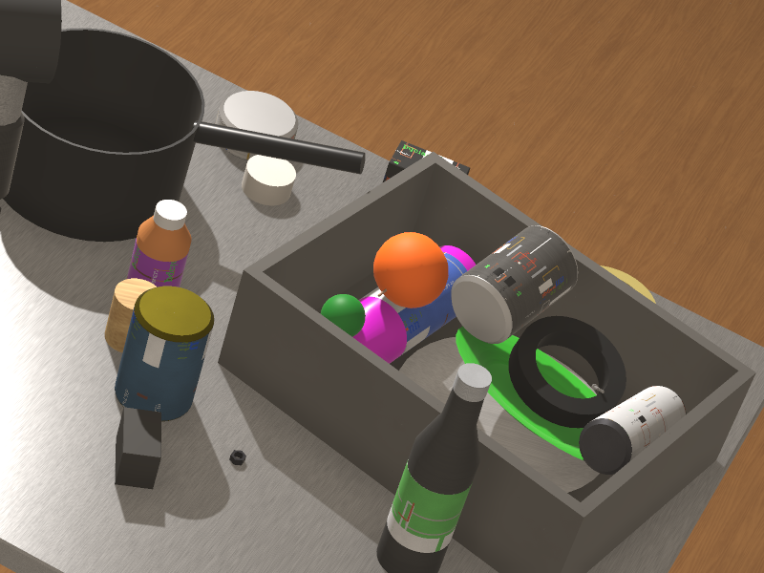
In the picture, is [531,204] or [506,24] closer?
[531,204]

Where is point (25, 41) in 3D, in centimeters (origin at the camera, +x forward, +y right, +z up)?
(210.1, -28.0, 19.2)

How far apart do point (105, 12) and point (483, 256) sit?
1.803m

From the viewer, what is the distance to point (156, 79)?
2741mm

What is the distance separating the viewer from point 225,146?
2643mm

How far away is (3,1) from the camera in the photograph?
210.0 cm

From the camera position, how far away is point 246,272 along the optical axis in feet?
8.158

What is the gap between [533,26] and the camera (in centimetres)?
463.3

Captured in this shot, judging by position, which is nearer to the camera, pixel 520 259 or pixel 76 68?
pixel 520 259

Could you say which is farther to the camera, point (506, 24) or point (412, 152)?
point (506, 24)

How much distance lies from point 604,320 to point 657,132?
1892mm

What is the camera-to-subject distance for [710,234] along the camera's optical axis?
4.307 m

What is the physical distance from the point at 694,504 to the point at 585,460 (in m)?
0.170

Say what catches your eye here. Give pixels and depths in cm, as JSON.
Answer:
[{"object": "can", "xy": [629, 429], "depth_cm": 244.5}]

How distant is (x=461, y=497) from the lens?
92.48 inches

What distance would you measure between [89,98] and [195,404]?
421 mm

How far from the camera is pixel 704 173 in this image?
14.531 feet

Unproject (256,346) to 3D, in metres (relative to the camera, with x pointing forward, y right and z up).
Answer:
(2.520, -0.118, -0.056)
